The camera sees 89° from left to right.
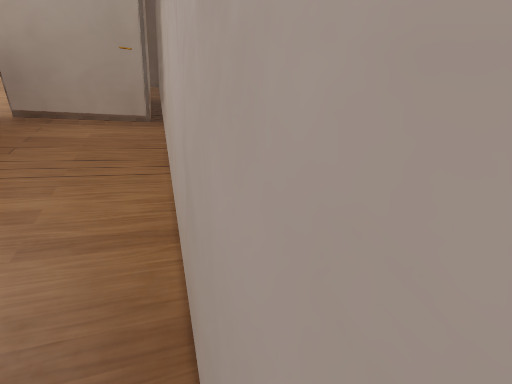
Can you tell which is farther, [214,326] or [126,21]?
[126,21]

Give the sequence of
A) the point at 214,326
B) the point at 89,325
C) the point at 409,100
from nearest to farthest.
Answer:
the point at 409,100
the point at 214,326
the point at 89,325

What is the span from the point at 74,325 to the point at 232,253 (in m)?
0.913

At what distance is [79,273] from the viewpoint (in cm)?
109.7

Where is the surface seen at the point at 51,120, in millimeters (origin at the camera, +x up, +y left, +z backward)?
(760, 2174, -2758)

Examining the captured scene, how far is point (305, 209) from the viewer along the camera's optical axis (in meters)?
0.160

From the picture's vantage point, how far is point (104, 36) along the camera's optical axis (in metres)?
2.526

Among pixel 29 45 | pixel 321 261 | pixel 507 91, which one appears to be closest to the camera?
pixel 507 91

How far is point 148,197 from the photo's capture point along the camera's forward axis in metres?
1.681

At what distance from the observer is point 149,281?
1106 millimetres

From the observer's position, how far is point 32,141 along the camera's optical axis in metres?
2.222

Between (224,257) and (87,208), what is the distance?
4.754 ft

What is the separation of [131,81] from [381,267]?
3.247 metres

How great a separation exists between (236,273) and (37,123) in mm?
3272

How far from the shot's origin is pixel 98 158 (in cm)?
209.3

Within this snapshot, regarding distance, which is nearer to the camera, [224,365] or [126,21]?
[224,365]

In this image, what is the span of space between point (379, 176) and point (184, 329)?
102.4cm

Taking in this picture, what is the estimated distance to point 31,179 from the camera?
66.66 inches

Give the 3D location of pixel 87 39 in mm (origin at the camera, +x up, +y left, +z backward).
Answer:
(1467, 1620, -2496)

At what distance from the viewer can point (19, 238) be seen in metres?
1.228

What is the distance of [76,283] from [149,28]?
5306 mm

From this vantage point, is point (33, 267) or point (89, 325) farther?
point (33, 267)

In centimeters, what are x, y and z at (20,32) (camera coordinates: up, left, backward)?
(142.8, 210.8, -232.3)
